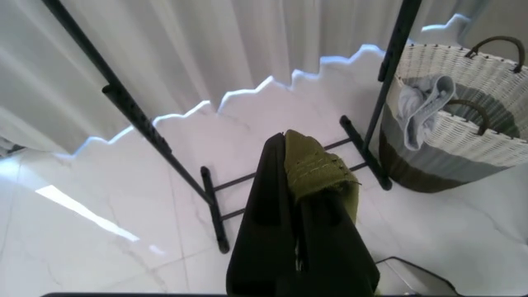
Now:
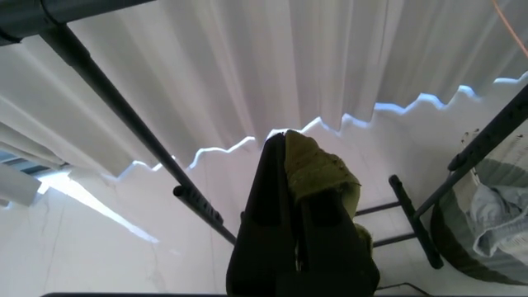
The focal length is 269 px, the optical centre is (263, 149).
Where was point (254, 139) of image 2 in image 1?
[209, 102]
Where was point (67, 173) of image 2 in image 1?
[16, 159]
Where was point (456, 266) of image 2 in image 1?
[401, 181]
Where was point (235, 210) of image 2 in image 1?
[196, 169]
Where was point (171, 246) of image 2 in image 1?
[134, 210]
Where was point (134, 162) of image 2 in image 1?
[90, 138]
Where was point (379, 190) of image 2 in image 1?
[331, 131]
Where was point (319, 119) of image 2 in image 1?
[271, 77]
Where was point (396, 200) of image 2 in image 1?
[347, 137]
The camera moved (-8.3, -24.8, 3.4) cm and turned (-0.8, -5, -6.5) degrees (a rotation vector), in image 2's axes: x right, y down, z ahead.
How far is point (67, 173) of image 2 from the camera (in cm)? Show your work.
Same point in image 1: (16, 159)
Lens distortion: small
Corrected for the turn = (16, 159) rotated by (0.8, 5, 6.5) degrees = (57, 130)
Disparity in y = 130 − 173 = -43 px
Pixels from centre = 130 − 149 = -19 px
Depth = (focal length × move down − pixels from centre × move ahead) / disparity = (269 × (-24.8) − (-19) × 3.4) / (-43) = (-6671.2 − (-64.6)) / (-43) = -6606.6 / (-43) = 153.6 cm
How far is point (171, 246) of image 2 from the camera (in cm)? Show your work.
Same point in image 1: (134, 210)
Lens distortion: small
Corrected for the turn = (134, 210) rotated by (0.8, 5, 6.5) degrees = (157, 191)
Disparity in y = 191 − 246 = -55 px
Pixels from centre = 191 − 149 = 42 px
Depth = (focal length × move down − pixels from centre × move ahead) / disparity = (269 × (-24.8) − 42 × 3.4) / (-55) = (-6671.2 − 142.8) / (-55) = -6814 / (-55) = 123.9 cm
